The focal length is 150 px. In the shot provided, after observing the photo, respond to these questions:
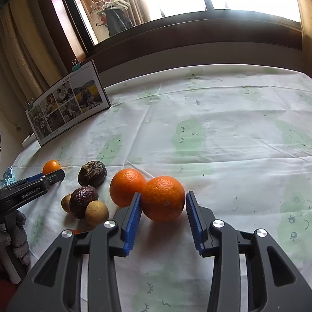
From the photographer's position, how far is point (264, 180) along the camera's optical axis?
113 mm

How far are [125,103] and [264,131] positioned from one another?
296 millimetres

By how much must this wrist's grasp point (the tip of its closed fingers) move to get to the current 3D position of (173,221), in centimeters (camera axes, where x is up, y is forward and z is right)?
(-1.9, -0.6, 0.7)

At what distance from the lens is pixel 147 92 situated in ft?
1.11

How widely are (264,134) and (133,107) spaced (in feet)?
0.82

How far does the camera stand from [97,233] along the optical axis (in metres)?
0.07

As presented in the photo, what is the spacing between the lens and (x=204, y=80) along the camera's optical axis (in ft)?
0.97

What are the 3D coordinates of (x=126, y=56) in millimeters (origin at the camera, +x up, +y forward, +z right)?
(483, 592, -147)

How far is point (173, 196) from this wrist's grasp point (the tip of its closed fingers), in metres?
0.02

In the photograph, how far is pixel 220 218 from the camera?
108 millimetres

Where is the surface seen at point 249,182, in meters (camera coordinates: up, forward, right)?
(-0.026, 0.119, 0.089)

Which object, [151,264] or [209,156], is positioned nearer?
[151,264]

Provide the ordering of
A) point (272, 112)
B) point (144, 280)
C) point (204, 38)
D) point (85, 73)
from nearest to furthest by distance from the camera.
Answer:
point (144, 280)
point (272, 112)
point (85, 73)
point (204, 38)

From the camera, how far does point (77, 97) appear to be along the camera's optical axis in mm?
338

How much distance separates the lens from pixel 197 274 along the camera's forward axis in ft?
0.27

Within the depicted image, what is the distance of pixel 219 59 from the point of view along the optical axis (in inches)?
19.30

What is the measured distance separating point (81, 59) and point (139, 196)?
905 millimetres

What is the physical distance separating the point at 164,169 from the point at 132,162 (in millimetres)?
47

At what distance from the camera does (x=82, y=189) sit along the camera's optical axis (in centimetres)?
14.2

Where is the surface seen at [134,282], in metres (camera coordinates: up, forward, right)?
(-0.108, 0.092, -0.021)

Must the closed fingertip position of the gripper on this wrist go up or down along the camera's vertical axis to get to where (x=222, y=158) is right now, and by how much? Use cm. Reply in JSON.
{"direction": "up", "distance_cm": 3.6}

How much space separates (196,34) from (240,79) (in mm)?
393

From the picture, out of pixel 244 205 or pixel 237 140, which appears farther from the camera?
pixel 237 140

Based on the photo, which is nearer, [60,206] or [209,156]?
[209,156]

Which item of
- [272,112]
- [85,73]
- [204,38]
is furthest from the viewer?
[204,38]

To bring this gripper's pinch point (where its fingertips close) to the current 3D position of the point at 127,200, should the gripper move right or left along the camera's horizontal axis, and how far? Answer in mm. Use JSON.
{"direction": "left", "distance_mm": 34}

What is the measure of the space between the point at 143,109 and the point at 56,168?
0.656 feet
